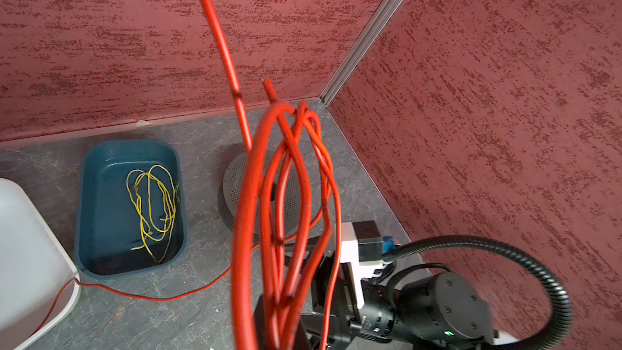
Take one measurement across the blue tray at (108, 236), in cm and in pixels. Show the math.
Actual span ≈ 24.1 cm
Edge pixels: (130, 140), (130, 273)
Span in pixels = 273 - 140 = 133 px
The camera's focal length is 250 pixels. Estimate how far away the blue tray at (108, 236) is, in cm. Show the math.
Distance = focal length * actual span / span in pixels = 250 * 24.1 / 133 = 45.3 cm
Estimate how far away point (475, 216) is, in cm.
63.2
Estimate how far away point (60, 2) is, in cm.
34.7
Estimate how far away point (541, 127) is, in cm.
49.9
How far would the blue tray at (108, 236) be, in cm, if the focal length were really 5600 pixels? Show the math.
Distance = focal length * actual span / span in pixels = 5600 * 24.1 / 133 = 1014.7 cm
